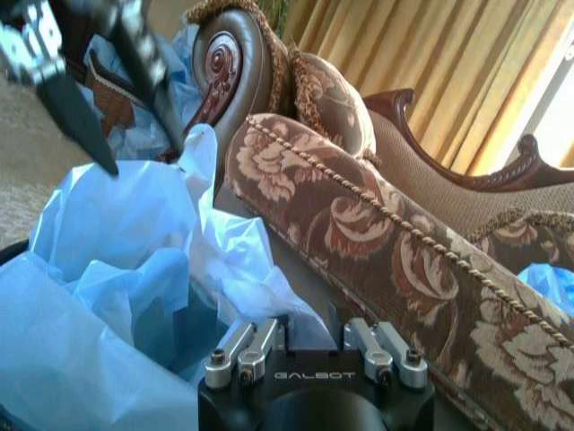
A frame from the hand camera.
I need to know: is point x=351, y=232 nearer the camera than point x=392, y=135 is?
yes

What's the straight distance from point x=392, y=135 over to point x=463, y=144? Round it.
approximately 0.7 m

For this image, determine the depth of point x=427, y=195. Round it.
approximately 1.4 m

